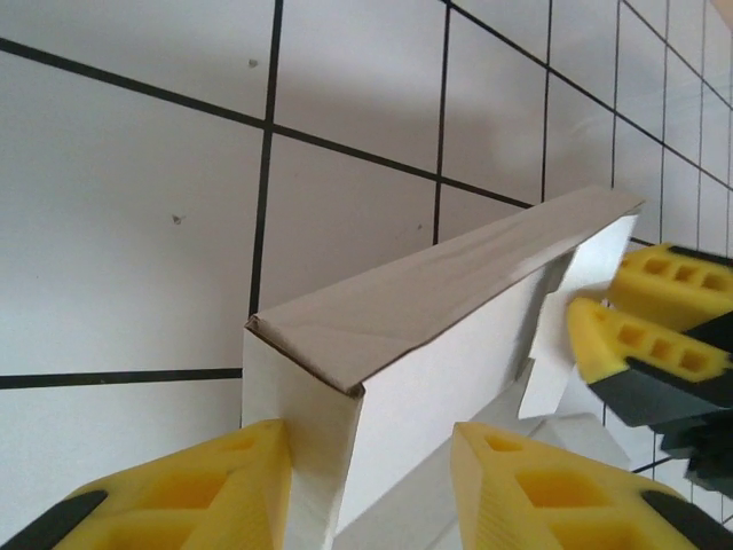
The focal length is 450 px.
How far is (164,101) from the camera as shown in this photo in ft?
0.530

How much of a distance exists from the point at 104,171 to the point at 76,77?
30 millimetres

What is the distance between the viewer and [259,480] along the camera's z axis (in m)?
0.070

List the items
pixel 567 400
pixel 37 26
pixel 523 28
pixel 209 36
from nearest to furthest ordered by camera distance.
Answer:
1. pixel 37 26
2. pixel 209 36
3. pixel 523 28
4. pixel 567 400

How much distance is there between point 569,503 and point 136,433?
14.1cm

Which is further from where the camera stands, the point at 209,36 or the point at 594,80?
the point at 594,80

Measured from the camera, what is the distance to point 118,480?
0.219 feet

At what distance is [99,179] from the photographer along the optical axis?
0.149 metres

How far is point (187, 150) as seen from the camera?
0.166m

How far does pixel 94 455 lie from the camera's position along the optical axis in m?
0.148

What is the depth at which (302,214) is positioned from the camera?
0.640 ft

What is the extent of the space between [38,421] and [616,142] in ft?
1.369

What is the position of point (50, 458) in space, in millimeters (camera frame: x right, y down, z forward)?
(-98, 57, 141)

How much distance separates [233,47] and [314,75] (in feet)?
0.121

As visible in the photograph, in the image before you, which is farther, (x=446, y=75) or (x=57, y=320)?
(x=446, y=75)

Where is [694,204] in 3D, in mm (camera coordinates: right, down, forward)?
(354, -78, 480)

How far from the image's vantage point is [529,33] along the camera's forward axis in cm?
29.7
